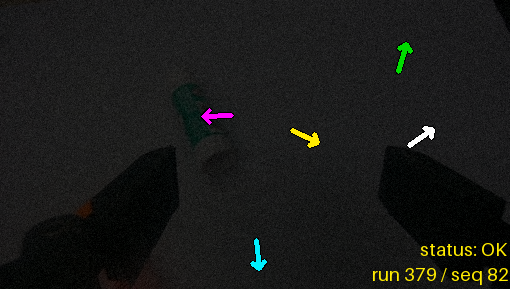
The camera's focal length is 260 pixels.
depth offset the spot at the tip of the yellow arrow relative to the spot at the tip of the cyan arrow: 3.3 cm.
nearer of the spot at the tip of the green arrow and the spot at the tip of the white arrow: The spot at the tip of the white arrow.
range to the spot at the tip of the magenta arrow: 17.9 cm.
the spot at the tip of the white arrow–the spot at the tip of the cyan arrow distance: 13.5 cm.
